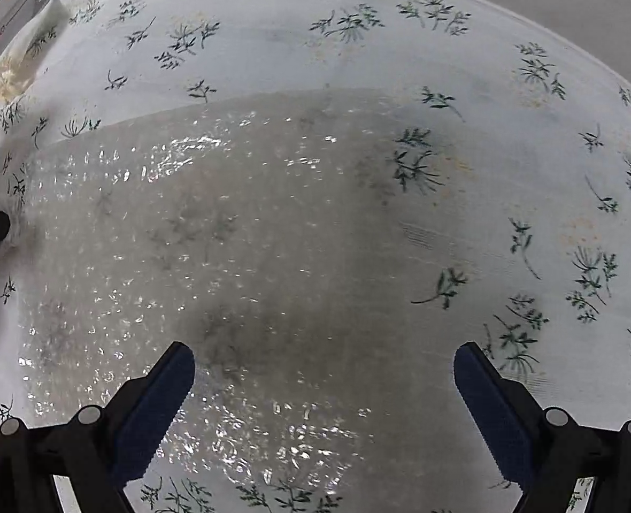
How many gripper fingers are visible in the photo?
Two gripper fingers are visible.
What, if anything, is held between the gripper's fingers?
The gripper is not holding anything between its fingers.
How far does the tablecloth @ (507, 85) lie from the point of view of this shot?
approximately 150 millimeters
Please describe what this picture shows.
The picture shows an open gripper with dark blue pads above a pale cloth printed with green sprigs, part of which is covered by a shiny, translucent sheet with a bumpy texture.
